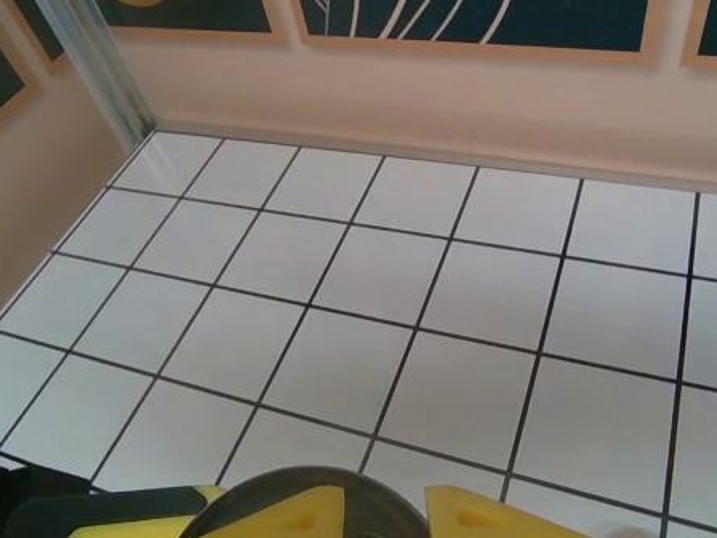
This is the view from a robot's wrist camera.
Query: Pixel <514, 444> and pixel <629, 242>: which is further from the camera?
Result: pixel <629, 242>
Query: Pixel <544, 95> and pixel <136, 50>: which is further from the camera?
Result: pixel <136, 50>
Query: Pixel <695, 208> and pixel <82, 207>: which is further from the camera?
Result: pixel <82, 207>
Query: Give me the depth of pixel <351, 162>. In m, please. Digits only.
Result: 0.670
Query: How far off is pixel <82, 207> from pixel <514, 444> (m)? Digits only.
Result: 0.533
